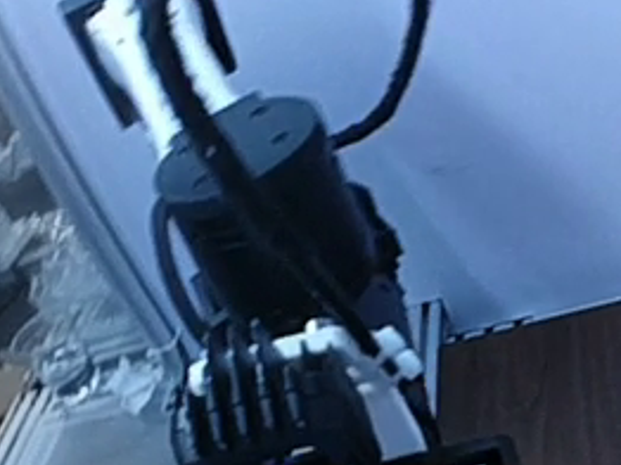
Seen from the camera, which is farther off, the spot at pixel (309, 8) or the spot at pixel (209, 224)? the spot at pixel (309, 8)
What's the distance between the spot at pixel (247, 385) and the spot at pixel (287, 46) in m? 0.553 meters
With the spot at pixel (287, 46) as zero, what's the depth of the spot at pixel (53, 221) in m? 0.631 meters
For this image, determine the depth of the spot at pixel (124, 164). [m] 0.760 meters
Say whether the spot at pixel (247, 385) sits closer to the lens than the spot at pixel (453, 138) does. yep
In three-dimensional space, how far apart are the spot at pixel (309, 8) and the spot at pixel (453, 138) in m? 0.170 meters
